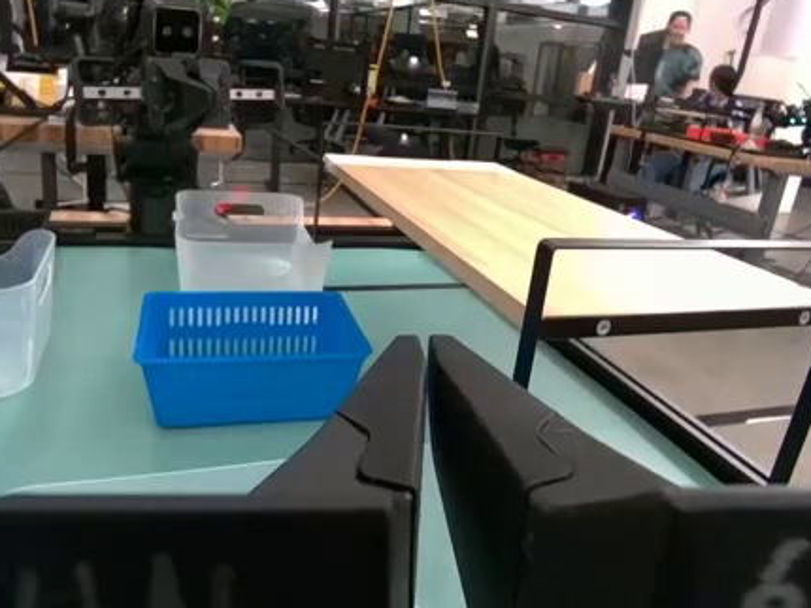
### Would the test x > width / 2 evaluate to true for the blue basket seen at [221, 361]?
No

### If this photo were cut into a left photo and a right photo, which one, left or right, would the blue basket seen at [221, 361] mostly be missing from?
Right

